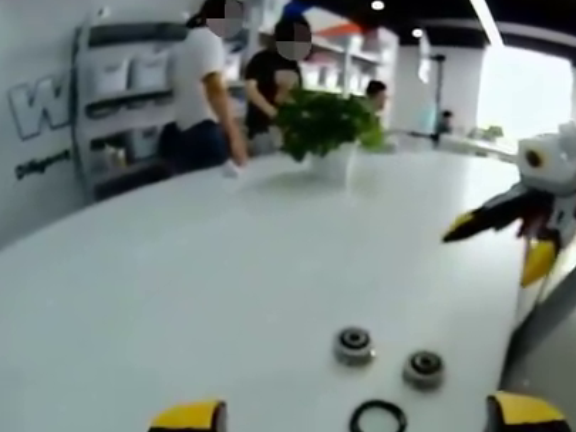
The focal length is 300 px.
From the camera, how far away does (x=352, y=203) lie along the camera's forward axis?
28.97 inches

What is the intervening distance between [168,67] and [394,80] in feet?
13.39

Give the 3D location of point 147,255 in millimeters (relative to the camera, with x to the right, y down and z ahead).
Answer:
(-275, 64, 538)

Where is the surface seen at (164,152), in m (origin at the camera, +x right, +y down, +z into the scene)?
(-0.951, -0.498, 2.144)

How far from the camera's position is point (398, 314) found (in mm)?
335

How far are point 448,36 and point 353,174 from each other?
5015 mm

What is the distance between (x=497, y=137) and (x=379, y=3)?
267.6 centimetres

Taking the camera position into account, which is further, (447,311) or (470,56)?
(470,56)

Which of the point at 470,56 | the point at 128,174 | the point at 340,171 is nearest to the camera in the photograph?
the point at 340,171

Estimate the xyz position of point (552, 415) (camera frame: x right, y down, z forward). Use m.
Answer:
(0.087, 0.066, 0.055)

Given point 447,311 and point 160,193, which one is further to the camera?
point 160,193

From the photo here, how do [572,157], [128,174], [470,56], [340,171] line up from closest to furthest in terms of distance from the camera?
[572,157], [340,171], [128,174], [470,56]

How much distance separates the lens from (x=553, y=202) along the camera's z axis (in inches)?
9.00

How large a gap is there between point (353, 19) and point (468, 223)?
4397 mm

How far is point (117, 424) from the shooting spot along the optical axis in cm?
20.5

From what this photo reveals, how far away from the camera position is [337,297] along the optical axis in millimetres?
380

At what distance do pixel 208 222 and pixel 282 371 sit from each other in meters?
0.46

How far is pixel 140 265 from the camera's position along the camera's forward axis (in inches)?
19.82

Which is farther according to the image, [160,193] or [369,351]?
[160,193]

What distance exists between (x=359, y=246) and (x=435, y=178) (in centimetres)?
67.0

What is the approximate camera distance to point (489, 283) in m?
0.38

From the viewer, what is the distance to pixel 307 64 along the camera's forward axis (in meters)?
3.19

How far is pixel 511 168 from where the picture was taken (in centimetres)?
140.1
